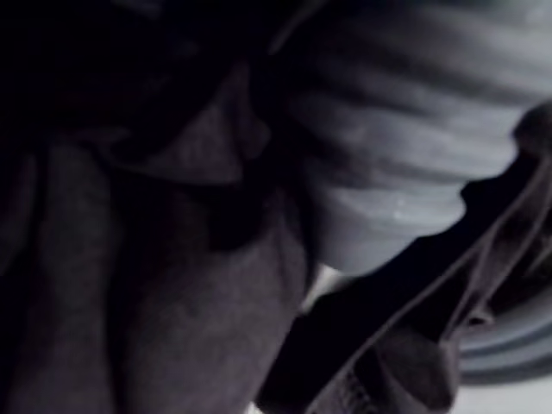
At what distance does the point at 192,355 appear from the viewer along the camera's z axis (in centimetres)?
4.7

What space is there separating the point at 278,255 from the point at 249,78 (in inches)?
1.78

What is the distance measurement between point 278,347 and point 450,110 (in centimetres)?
6.7

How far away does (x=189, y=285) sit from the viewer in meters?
0.048

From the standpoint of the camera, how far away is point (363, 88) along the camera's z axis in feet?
0.197

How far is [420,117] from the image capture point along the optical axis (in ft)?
0.198

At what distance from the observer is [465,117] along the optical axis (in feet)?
0.199

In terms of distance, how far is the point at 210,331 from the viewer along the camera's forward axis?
0.048 m

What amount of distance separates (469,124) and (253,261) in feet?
0.201

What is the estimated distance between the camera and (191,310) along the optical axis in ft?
0.156

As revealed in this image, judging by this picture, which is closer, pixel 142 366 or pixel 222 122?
pixel 142 366

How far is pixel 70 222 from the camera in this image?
0.063 meters

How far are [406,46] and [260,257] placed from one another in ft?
0.180

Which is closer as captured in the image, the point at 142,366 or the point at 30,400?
the point at 142,366

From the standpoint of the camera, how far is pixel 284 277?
61 millimetres

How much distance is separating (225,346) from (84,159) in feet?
0.201

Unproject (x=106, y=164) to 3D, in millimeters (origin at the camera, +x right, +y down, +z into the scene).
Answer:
(-44, -13, 66)

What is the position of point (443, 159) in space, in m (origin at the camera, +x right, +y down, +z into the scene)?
(0.039, -0.013, 0.062)

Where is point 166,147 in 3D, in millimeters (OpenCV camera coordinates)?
(-27, -16, 61)
